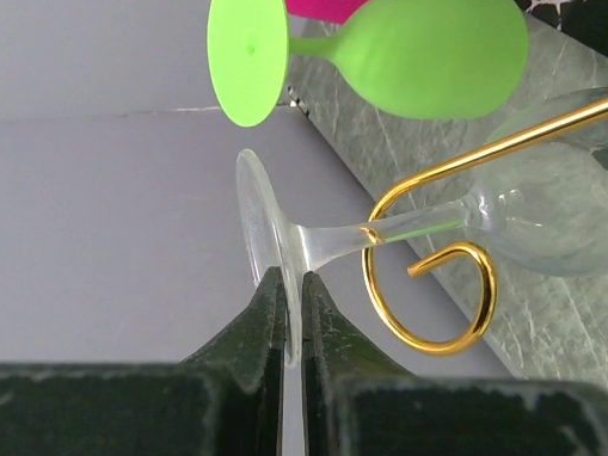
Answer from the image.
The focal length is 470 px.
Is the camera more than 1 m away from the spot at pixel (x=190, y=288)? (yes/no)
no

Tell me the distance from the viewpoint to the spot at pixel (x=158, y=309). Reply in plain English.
Roughly 0.421 m.

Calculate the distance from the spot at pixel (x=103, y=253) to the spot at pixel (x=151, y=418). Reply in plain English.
~0.448 m

